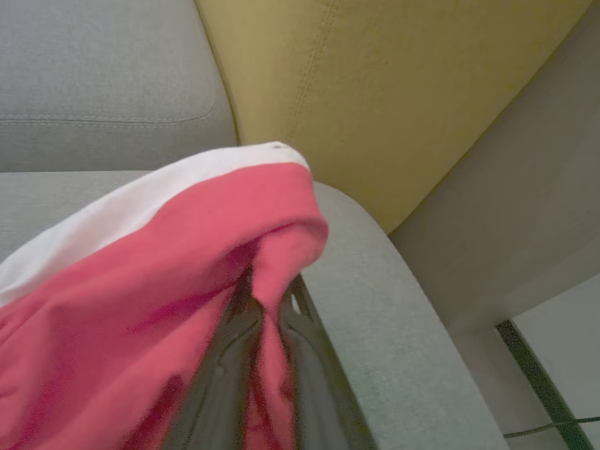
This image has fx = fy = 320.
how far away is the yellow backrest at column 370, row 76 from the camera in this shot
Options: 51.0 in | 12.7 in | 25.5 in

12.7 in

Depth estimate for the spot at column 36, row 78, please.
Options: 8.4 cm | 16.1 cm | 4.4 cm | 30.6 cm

30.6 cm

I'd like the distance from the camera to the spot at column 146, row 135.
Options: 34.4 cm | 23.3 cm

34.4 cm

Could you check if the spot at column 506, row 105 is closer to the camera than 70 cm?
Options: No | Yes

Yes

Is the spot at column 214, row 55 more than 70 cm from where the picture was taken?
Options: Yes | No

No

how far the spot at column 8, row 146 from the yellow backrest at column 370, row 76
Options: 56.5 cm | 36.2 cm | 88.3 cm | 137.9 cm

36.2 cm

